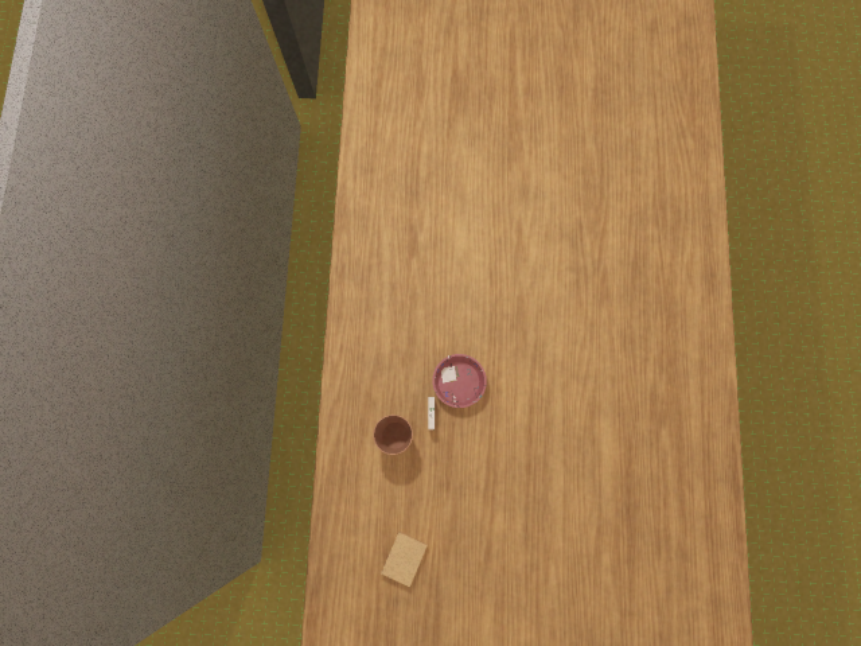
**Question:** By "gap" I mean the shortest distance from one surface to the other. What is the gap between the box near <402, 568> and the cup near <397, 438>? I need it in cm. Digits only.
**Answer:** 12.8

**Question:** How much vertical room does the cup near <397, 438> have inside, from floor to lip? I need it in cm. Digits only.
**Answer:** 6.7

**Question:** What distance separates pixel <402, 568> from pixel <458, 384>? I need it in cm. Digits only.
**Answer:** 30.9

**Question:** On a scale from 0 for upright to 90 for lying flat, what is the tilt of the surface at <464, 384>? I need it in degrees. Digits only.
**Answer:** 90

